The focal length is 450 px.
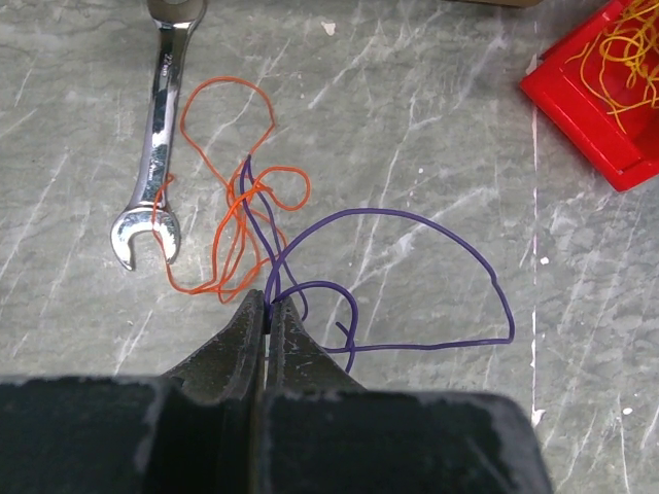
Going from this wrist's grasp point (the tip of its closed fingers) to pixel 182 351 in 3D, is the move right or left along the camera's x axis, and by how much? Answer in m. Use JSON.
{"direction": "left", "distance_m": 0.089}

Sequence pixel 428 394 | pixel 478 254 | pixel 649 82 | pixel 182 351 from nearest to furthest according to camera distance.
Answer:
pixel 428 394
pixel 182 351
pixel 478 254
pixel 649 82

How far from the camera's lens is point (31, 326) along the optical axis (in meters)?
0.30

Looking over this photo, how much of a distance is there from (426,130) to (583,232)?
0.16 m

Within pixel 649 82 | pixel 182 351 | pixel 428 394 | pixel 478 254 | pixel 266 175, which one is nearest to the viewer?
pixel 428 394

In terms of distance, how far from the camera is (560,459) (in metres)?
0.37

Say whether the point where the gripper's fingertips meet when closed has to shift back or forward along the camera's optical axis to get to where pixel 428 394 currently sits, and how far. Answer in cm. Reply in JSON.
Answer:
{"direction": "back", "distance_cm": 11.4}

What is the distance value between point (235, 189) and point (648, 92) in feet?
1.19

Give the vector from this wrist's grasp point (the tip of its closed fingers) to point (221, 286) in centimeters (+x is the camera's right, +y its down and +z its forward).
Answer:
(-6.2, 1.1, 17.8)

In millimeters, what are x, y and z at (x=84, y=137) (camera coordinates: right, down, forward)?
(-181, -81, 314)

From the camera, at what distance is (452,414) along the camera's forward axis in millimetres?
33

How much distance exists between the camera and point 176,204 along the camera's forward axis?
1.063ft

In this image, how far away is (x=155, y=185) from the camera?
0.32 m

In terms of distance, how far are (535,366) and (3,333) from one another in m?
0.41

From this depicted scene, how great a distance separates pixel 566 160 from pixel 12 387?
0.43 m

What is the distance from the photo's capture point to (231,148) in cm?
33.5

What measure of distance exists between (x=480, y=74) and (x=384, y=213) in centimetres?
14.6

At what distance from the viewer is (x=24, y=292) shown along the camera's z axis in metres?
0.30

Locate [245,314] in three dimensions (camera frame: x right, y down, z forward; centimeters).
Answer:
(-2.2, 1.8, 11.7)

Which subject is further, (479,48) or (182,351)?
(479,48)

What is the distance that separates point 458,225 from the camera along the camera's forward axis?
36.8 centimetres

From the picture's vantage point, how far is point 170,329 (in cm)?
31.7

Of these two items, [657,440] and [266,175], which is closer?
[266,175]

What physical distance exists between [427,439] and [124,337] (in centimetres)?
32.3

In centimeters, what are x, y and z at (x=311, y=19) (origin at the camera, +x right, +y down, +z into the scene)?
(-1.5, -18.3, 35.6)

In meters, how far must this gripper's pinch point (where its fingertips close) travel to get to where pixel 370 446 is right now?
0.12

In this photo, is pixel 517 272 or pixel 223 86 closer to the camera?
pixel 223 86
